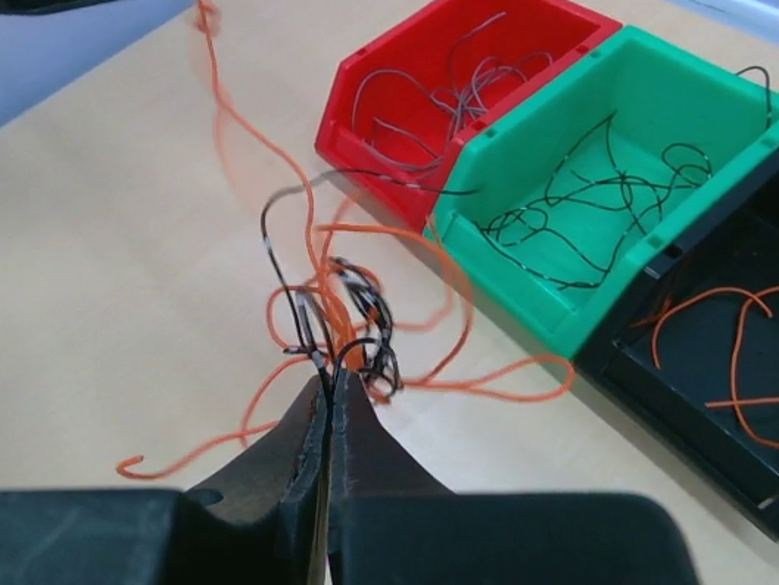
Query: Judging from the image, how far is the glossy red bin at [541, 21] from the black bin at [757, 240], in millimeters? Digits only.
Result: 202
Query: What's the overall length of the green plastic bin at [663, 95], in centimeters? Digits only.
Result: 18.5
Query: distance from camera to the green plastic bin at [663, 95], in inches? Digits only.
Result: 14.2
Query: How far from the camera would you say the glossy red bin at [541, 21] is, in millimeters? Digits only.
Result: 400
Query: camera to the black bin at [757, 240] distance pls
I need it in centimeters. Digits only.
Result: 34.8
